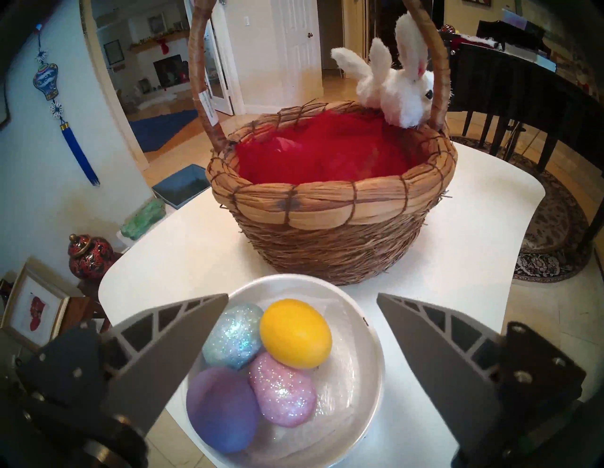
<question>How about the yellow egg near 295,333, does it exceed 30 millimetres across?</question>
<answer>Yes.</answer>
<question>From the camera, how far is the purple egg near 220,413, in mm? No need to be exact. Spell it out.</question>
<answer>One hundred ten millimetres.</answer>
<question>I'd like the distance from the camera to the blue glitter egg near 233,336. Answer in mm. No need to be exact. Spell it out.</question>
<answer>One hundred fifty-four millimetres.</answer>
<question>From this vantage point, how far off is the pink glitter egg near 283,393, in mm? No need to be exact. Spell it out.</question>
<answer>One hundred thirty-one millimetres.</answer>
